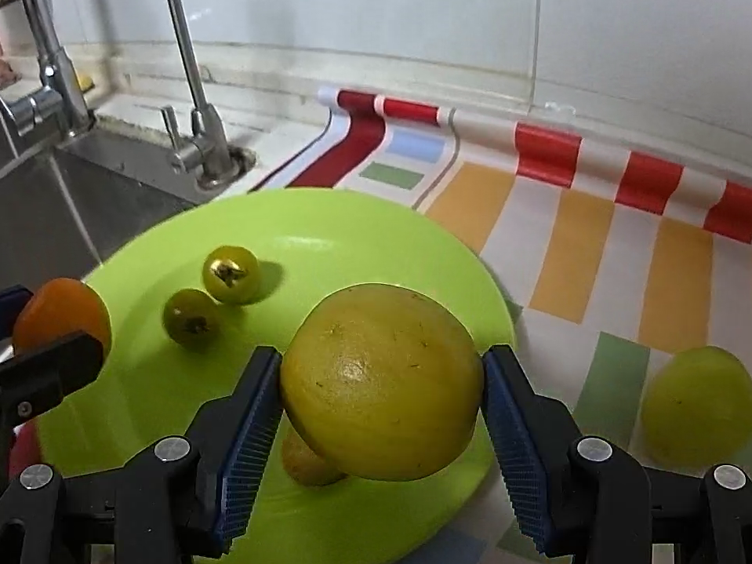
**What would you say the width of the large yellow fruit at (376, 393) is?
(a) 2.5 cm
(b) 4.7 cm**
b

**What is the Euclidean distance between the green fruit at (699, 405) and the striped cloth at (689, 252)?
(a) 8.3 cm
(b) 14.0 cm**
b

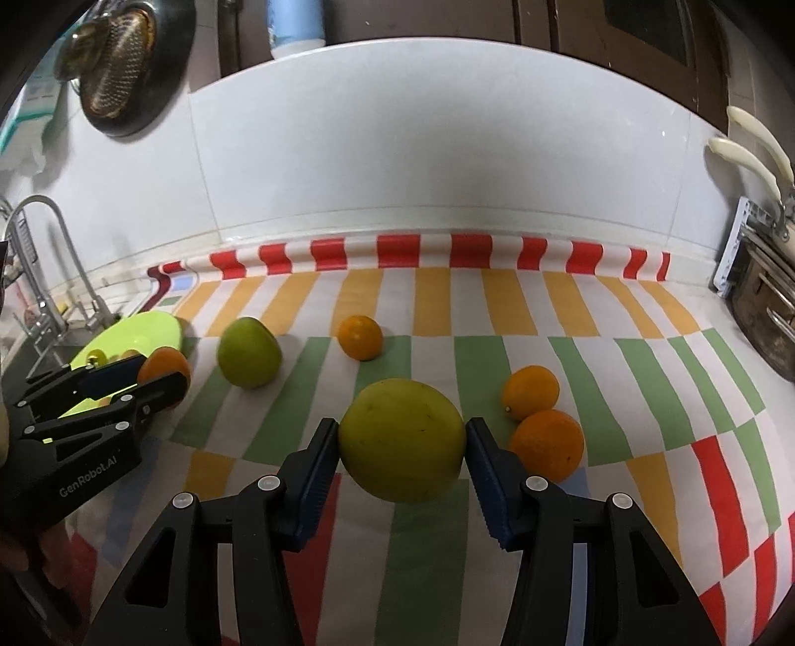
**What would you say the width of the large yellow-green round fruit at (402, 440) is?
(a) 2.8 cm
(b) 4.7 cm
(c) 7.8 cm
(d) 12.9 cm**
b

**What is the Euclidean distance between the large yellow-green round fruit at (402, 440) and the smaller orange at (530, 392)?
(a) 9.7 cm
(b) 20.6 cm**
a

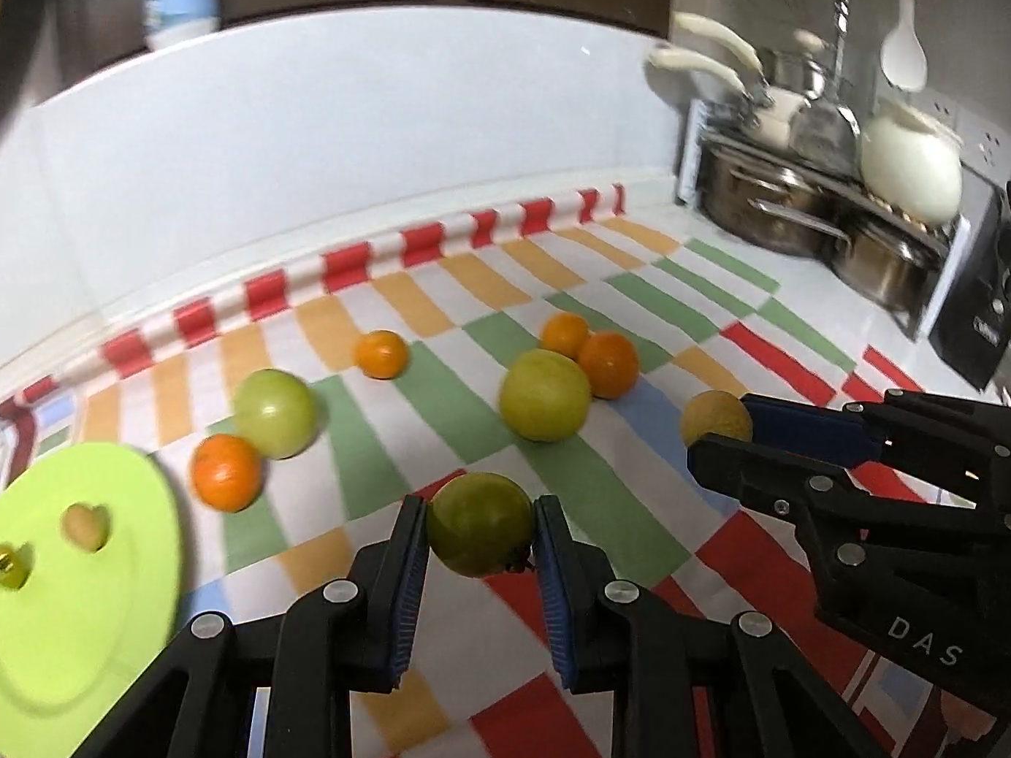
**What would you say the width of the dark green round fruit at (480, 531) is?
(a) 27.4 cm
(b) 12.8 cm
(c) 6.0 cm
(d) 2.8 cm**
d

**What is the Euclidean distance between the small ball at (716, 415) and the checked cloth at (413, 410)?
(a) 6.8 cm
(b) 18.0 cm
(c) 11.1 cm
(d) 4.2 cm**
b

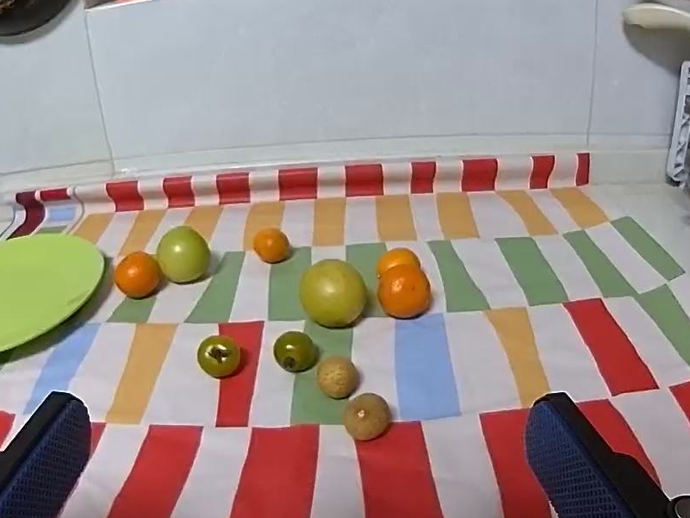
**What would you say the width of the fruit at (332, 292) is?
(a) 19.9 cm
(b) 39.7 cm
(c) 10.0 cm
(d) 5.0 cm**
d

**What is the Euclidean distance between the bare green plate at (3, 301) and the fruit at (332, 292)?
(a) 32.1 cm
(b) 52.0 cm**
a

